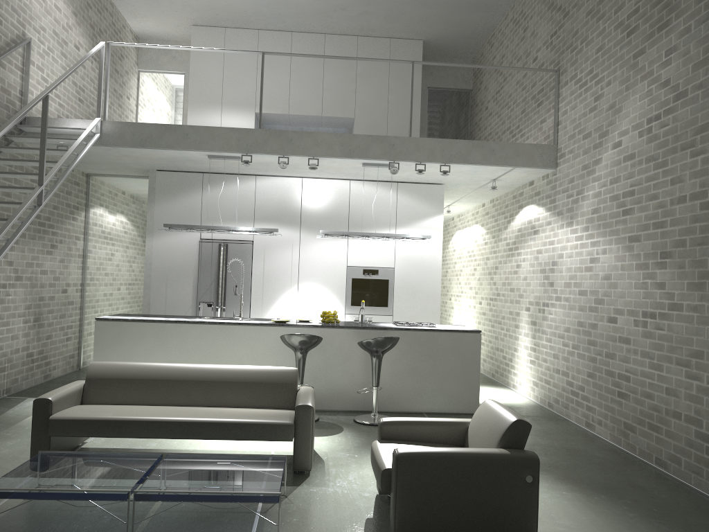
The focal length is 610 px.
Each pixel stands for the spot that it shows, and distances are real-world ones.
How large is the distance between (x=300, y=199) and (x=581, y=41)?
166 inches

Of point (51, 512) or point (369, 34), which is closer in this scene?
point (51, 512)

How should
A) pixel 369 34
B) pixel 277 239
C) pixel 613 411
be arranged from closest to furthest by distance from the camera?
pixel 613 411 → pixel 277 239 → pixel 369 34

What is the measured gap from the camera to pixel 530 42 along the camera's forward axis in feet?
29.0

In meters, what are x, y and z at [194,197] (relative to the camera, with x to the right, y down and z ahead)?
(-2.31, -0.99, 8.86)

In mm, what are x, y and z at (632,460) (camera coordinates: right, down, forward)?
(2465, 1722, 5444)

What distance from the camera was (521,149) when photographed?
7.65m

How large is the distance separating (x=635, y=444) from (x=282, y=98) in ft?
26.9

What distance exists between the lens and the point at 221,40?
11.1 meters

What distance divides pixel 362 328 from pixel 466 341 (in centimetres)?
122

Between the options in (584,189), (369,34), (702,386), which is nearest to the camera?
(702,386)

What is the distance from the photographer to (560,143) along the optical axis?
760cm

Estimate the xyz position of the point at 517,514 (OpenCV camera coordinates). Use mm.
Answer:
(918, 1397, 3457)

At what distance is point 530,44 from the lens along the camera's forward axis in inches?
348

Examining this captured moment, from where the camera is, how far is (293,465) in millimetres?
4671

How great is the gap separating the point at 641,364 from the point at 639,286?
70 centimetres

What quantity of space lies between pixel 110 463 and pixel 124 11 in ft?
29.6

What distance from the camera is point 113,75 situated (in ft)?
34.1

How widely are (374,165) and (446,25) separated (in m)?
4.31

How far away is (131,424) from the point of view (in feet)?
14.9

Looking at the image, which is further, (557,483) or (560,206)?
(560,206)

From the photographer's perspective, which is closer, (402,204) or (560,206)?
(560,206)

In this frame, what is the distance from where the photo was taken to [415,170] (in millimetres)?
7582
